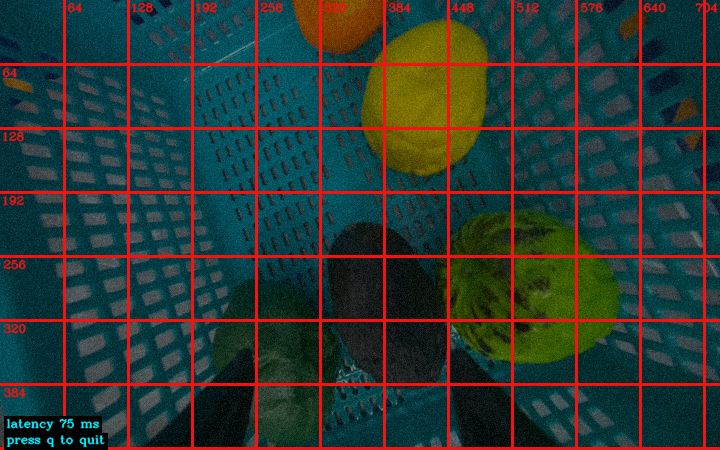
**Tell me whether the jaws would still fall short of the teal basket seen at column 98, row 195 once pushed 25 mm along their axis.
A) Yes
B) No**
A

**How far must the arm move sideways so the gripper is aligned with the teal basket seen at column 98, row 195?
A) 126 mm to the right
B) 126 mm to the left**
B

